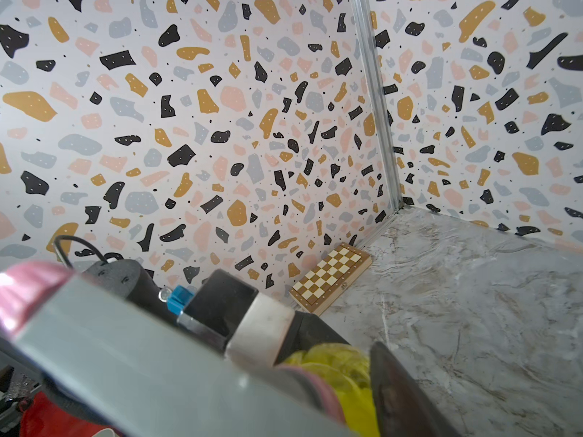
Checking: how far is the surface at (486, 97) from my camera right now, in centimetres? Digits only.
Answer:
54.5
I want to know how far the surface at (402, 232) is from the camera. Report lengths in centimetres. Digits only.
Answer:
79.0
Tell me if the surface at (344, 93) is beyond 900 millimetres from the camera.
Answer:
No
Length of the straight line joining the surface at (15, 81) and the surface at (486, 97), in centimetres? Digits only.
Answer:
91.2
